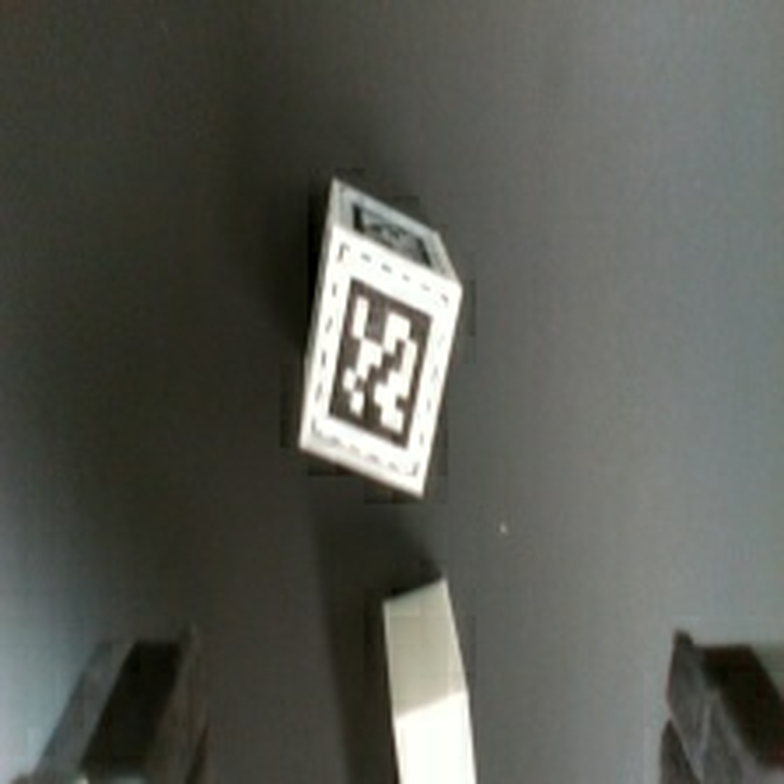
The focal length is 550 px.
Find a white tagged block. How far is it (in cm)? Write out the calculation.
Position in the image: (386, 295)
Opposite edges: (314, 330), (449, 349)
Apparent size = √((449 - 314)² + (349 - 330)²) = 136 px
Physical size ≈ 3.1 cm
Distance from the camera = focal length × physical size / apparent size = 550 × 3.1 / 136 = 12.5 cm
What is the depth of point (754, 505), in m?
0.18
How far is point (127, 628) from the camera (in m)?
0.17
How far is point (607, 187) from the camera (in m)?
0.16
